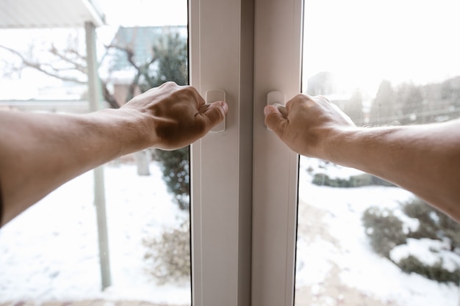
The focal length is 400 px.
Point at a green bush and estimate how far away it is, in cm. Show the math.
Pixel: (169, 255)
Edges: (160, 283), (184, 221)
Size in pixels = √((184 - 160)² + (283 - 221)²) = 66 px
Physical size ≈ 75.0 cm
Depth = focal length × physical size / size in pixels = 400 × 75.0 / 66 = 454.5 cm
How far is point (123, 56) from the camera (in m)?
4.219
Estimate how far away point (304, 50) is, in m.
4.139
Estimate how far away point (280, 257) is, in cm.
433.4
